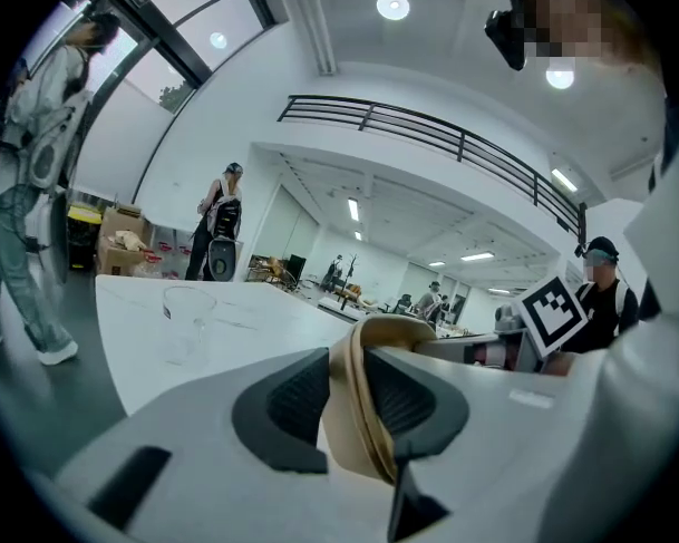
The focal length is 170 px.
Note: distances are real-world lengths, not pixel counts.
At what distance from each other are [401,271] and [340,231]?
2.304 meters

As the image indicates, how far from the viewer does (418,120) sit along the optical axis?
191.8 centimetres

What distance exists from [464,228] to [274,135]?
3.723 m

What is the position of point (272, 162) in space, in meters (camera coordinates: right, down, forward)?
(-1.343, -2.177, 2.880)

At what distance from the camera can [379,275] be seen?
5.111 m

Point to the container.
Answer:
(387, 330)

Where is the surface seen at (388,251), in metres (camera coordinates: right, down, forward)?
(1.513, -0.618, 5.049)

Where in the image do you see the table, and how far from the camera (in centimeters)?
(260, 320), 43.5 centimeters

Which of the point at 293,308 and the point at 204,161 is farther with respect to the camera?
the point at 204,161

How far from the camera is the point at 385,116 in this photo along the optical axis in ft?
6.638

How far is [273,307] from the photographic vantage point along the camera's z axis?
0.564 m

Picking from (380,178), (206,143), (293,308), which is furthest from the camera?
(380,178)

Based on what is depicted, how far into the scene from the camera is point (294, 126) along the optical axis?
2.099 metres

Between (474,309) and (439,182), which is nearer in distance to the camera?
(439,182)

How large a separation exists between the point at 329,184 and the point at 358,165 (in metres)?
1.561

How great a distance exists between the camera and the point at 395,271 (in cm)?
500.7

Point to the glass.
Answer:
(187, 318)

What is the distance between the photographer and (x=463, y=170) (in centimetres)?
168.5

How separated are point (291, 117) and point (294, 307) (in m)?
3.458

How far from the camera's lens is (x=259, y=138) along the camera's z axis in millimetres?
2216
